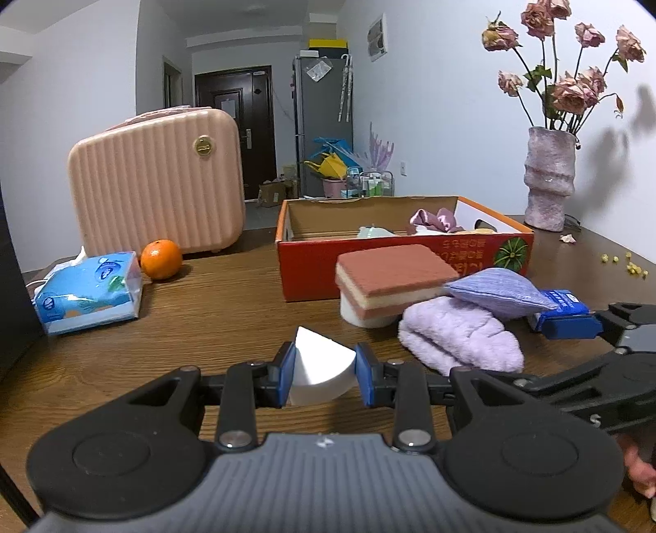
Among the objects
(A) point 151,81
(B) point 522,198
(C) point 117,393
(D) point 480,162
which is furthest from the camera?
(A) point 151,81

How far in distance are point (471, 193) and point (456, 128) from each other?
316 mm

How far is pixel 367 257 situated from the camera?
0.925ft

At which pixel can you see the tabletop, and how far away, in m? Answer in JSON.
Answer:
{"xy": [213, 312], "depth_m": 0.322}

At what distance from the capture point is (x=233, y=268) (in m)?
0.427

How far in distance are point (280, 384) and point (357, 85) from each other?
9.719ft

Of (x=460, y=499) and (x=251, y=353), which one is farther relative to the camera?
(x=251, y=353)

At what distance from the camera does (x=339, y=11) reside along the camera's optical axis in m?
2.517

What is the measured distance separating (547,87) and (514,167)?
52.0cm

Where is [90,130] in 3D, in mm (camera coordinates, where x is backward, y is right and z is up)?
(-1861, -2058, 1253)

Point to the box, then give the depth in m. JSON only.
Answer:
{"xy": [312, 263], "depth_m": 0.317}

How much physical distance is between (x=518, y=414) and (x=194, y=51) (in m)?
5.079

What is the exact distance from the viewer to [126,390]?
0.207m

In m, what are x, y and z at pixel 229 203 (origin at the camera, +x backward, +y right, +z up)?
(-0.444, -0.148, 0.108)

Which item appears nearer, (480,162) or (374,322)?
(374,322)

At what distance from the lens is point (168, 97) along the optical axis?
9.485ft

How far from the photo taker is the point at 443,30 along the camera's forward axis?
103.8 centimetres

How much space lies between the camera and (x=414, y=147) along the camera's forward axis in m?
1.652

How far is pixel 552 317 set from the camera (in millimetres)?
245
